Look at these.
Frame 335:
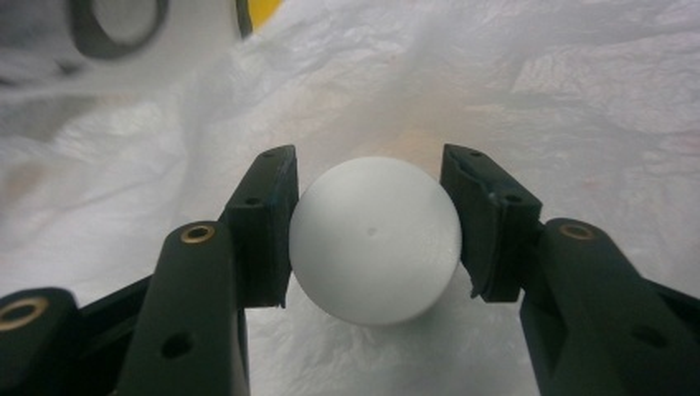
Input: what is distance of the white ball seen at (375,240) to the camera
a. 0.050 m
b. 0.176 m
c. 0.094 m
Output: c. 0.094 m
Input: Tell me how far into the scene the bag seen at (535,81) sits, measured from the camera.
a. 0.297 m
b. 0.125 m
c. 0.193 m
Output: c. 0.193 m
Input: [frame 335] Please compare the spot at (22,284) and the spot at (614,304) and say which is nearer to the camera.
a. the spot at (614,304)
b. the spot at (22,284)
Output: a. the spot at (614,304)
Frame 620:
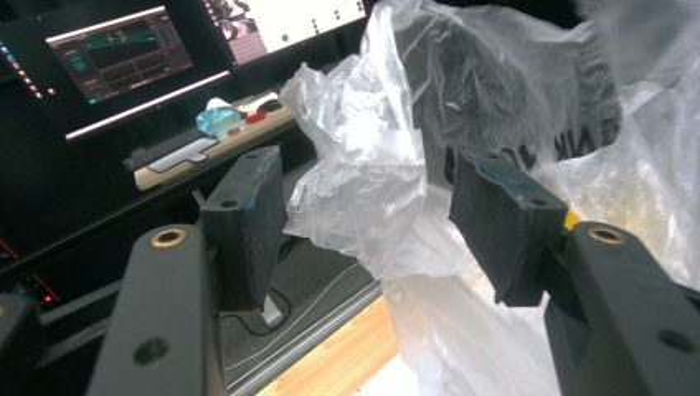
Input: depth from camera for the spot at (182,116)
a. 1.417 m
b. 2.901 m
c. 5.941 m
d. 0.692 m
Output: a. 1.417 m
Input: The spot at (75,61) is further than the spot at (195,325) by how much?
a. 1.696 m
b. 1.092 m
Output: b. 1.092 m
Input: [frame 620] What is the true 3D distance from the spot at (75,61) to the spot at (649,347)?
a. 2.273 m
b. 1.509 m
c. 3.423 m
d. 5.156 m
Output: b. 1.509 m
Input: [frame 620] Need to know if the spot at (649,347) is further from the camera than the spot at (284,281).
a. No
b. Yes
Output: a. No
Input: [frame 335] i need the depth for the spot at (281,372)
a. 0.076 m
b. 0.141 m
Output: b. 0.141 m
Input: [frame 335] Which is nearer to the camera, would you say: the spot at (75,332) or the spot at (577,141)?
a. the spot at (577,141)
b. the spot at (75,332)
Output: b. the spot at (75,332)
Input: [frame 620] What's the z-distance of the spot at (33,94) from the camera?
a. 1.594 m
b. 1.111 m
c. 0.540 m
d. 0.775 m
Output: b. 1.111 m
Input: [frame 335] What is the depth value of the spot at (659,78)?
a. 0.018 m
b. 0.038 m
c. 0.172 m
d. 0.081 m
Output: c. 0.172 m
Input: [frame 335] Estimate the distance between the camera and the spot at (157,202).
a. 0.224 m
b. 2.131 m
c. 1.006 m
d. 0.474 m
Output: a. 0.224 m
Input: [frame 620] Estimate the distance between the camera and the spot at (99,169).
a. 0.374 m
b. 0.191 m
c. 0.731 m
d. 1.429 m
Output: d. 1.429 m
